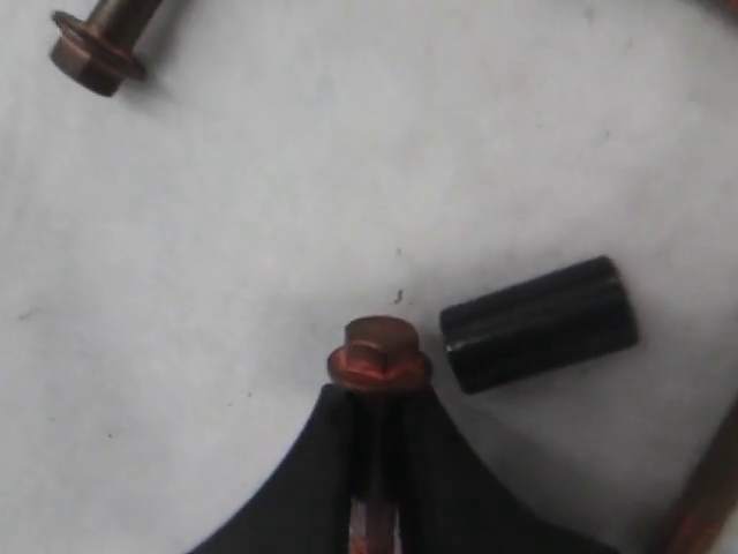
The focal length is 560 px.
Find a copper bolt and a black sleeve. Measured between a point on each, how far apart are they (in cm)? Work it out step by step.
Copper bolt: pixel (378, 356), depth: about 9.9 cm
Black sleeve: pixel (541, 322), depth: about 10.3 cm
Gap in the image plane: about 3.0 cm
Depth gap = 10.3 - 9.9 = 0.4 cm
Distance = sqrt(gap in the image plane^2 + depth gap^2) = sqrt(3.0^2 + 0.4^2) = 3.0 cm
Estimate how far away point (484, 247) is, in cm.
11.8
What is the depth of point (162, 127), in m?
0.129
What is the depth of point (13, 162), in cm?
13.9
